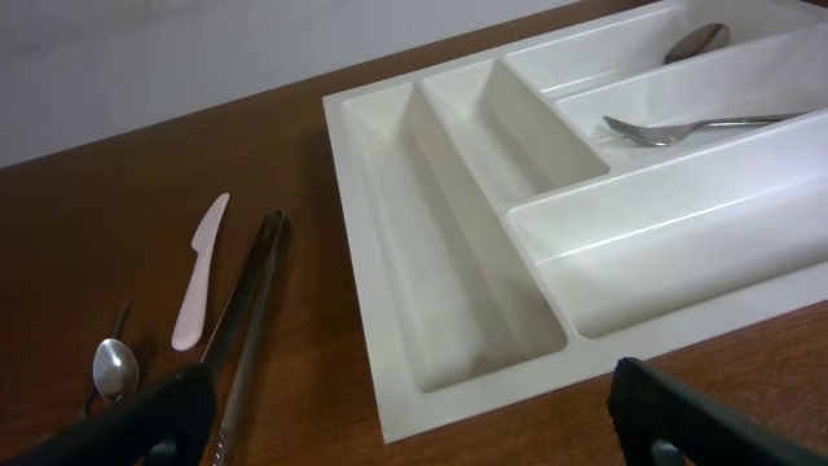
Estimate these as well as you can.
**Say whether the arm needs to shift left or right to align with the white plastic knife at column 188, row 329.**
left

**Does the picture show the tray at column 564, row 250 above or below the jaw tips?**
above

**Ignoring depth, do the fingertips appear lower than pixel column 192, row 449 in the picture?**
no

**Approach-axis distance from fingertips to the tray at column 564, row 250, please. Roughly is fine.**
18 centimeters

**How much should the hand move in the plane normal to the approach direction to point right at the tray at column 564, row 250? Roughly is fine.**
10 centimeters to the right and 6 centimeters down

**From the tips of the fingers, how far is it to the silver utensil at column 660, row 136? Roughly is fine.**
35 centimeters

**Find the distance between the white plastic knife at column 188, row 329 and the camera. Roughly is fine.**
29 centimeters

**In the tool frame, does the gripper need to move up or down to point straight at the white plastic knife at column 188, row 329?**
down

